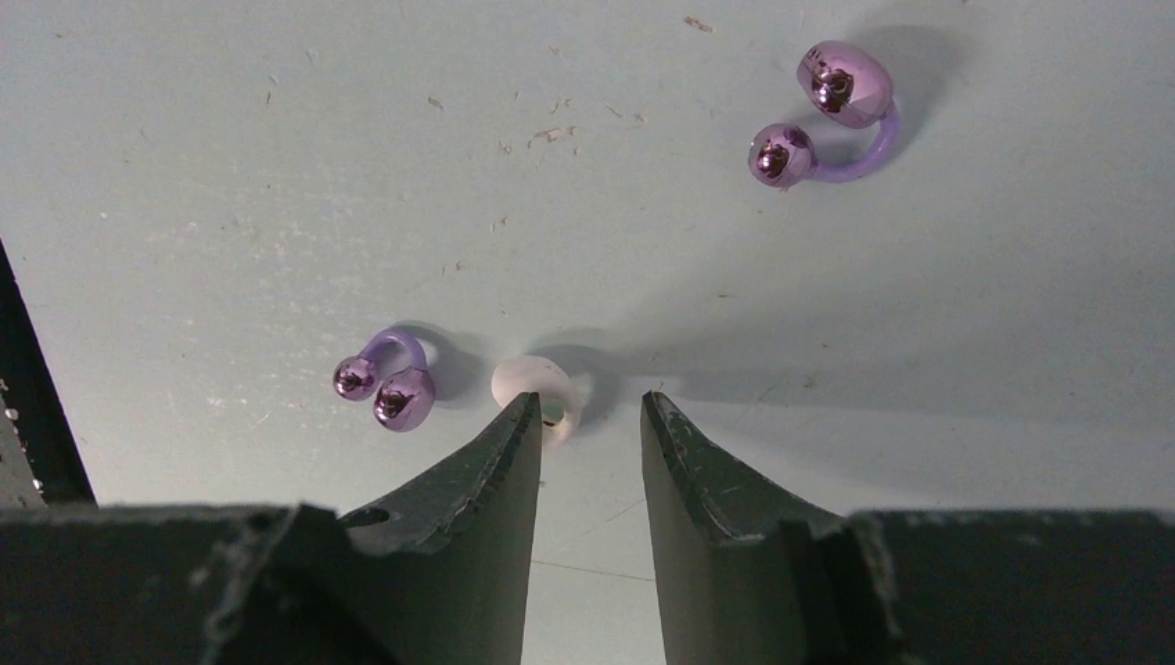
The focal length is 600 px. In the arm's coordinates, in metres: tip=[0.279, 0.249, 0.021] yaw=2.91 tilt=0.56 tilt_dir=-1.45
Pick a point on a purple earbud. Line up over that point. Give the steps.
Purple earbud: at (405, 395)
Going straight down, the gripper lands at: (598, 386)
Error right in the image ≈ -0.051 m
Error up in the image ≈ -0.004 m
Image right, in the arm's axes = (cos(yaw), sin(yaw)) = (cos(2.91), sin(2.91)) = (-0.973, 0.230)
Image up, in the arm's axes = (-sin(yaw), cos(yaw)) = (-0.230, -0.973)
Move = error right * image right + error up * image up = -0.051 * (-0.973, 0.230) + (-0.004) * (-0.230, -0.973) = (0.051, -0.008) m
Target = tip + move = (0.279, 0.249) + (0.051, -0.008) = (0.330, 0.241) m
Distance to move = sqrt(0.051^2 + (-0.008)^2) = 0.052 m
Already lined up (within 0.02 m)? 0.052 >= 0.02, so no
